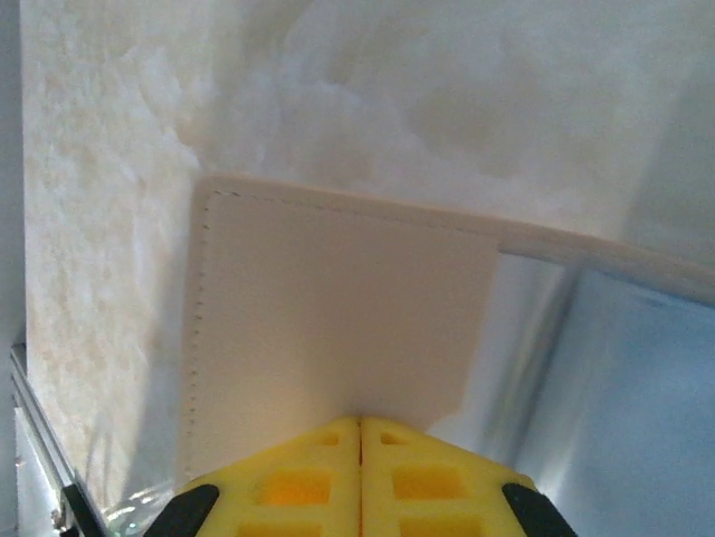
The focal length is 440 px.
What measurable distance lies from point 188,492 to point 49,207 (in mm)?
368

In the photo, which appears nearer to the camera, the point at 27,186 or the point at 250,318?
the point at 250,318

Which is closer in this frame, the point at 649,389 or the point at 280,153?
the point at 649,389

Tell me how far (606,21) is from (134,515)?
0.346 m

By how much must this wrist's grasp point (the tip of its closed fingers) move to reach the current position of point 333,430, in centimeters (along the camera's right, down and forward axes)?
(-0.5, -0.6, -1.0)

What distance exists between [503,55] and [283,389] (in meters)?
0.090

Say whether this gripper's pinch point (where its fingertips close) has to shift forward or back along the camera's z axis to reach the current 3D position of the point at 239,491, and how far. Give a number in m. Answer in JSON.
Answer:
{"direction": "back", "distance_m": 0.031}

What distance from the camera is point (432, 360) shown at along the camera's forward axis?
0.090 metres

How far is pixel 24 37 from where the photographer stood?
1.133 feet

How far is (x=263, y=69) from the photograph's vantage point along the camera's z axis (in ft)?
0.503

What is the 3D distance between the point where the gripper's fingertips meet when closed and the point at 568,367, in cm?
4.7

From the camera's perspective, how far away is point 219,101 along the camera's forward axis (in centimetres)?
17.3

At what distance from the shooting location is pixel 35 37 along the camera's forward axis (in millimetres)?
326

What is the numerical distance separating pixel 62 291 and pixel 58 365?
7.4 centimetres

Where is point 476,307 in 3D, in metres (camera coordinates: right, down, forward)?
(0.024, 0.007, 0.088)

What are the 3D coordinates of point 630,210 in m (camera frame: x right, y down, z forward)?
(0.053, -0.012, 0.084)

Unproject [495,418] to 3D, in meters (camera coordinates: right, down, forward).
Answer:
(0.034, 0.035, 0.107)

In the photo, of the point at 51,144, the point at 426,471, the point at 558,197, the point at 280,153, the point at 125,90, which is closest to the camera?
the point at 426,471

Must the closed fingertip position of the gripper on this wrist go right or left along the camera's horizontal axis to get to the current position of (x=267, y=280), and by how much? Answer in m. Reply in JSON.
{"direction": "left", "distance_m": 0.021}

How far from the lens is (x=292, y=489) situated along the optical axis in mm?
72

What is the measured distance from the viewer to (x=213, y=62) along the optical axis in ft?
0.569

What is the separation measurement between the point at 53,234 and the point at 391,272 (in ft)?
1.177

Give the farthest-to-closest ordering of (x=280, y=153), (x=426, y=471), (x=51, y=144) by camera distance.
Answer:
(x=51, y=144), (x=280, y=153), (x=426, y=471)

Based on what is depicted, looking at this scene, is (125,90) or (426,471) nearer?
(426,471)

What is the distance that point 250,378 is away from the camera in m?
0.106

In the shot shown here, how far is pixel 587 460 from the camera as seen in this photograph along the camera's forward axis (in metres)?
0.092
